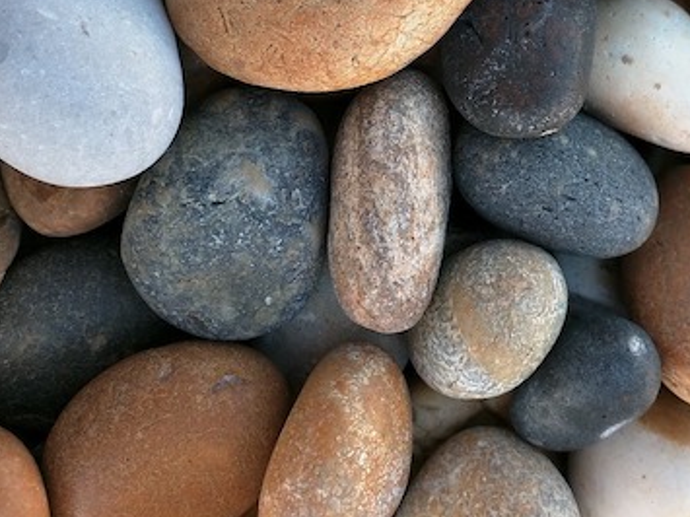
distance camera the dark blue-grey stone near x=232, y=216
In cm, please. Number only.
Answer: 27.4
Give the depth of pixel x=626, y=292 relative to the camera. In cm, please. Number only.
Answer: 30.7
For this image, determine the depth of pixel x=434, y=358. In cm, please. Number only.
Answer: 28.1
So how far away from us is pixel x=562, y=354 in this picture (cm)? Number only.
Answer: 28.7
What's the distance to pixel x=358, y=376 from the camera position (cm)? Number only.
Answer: 27.6
Any idea how far pixel x=562, y=354 is from the dark blue-grey stone near x=232, y=216 (cm)? Number only.
Answer: 7.7
